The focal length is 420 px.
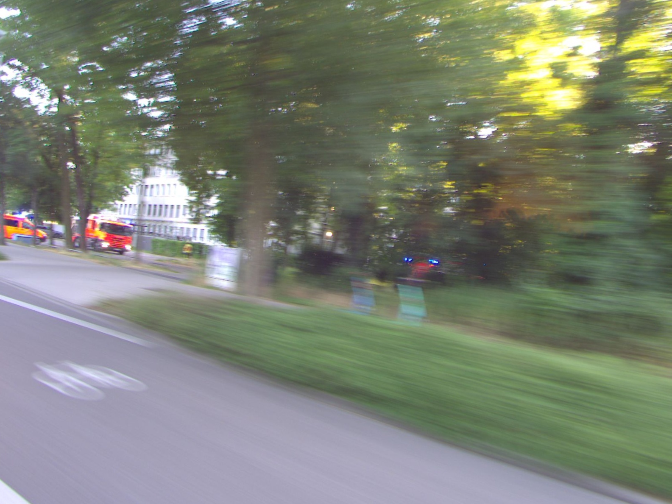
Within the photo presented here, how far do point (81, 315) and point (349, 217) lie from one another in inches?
298

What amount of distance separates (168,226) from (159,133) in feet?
199

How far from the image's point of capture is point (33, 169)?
22.9 m

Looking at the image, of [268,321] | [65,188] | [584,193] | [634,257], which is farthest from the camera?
[65,188]

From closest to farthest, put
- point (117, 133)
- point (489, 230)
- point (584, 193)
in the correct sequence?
1. point (117, 133)
2. point (584, 193)
3. point (489, 230)

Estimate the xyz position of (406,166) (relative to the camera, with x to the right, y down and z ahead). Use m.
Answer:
(0.87, -1.03, 5.30)

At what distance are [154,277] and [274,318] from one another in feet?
39.9

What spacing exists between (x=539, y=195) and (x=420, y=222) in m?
3.95

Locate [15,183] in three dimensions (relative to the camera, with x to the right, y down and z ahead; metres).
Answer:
(-18.32, -3.77, 23.55)

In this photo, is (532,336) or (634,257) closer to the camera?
(532,336)

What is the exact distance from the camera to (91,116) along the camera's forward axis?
7392 mm

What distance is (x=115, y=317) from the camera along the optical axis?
761 cm

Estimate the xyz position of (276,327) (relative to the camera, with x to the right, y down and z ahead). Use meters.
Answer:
(-0.85, 1.03, 5.87)

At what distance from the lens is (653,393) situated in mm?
4214

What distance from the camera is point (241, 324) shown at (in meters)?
5.99

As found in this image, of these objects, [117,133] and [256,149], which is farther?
[117,133]

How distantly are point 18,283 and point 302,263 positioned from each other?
367 inches

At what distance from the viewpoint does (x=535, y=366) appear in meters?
4.45

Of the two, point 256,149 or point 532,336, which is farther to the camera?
point 532,336

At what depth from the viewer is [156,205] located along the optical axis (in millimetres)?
67888

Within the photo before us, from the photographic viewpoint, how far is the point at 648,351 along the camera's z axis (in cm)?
868

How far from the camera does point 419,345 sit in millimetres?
5070

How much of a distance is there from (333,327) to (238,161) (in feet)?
15.5
